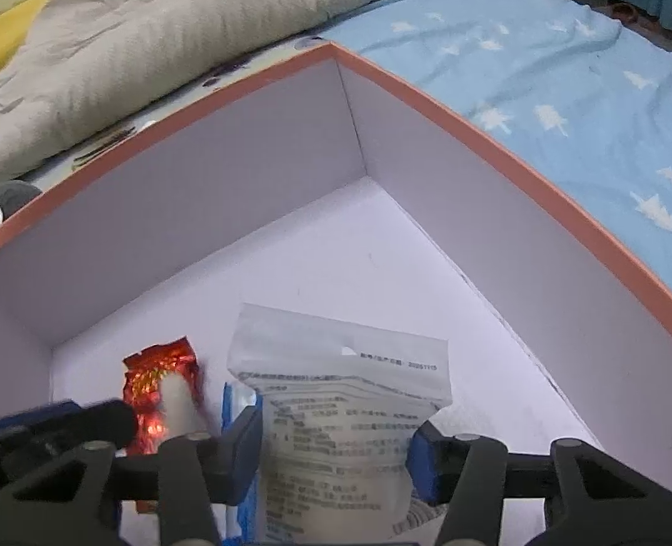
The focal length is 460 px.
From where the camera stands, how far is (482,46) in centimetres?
46.5

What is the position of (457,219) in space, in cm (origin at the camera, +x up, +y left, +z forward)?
(3.0, -6.6, 24.8)

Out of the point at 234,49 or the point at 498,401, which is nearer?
the point at 498,401

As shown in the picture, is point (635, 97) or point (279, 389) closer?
point (279, 389)

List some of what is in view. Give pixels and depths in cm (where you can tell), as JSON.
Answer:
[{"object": "clear printed sachet", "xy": [341, 402]}, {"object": "blue tree-print sheet", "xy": [634, 126], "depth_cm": 34.3}, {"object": "rumpled grey duvet", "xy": [173, 19], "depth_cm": 51.0}]

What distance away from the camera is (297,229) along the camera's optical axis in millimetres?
342

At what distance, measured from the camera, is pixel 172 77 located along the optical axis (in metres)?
0.531

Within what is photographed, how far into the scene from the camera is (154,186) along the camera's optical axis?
29.2 cm

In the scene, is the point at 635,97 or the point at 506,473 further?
the point at 635,97

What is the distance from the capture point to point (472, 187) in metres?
0.211

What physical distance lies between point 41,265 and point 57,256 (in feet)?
0.048

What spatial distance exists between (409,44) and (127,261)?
0.396 metres

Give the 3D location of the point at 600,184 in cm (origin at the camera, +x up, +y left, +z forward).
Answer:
(7.0, -20.0, 30.7)

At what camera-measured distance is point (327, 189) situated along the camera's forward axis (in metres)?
0.354

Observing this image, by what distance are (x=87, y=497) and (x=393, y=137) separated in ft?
0.832

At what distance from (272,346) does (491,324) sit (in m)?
0.163

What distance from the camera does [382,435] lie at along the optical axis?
0.396 ft

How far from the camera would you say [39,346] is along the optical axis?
31.3 centimetres
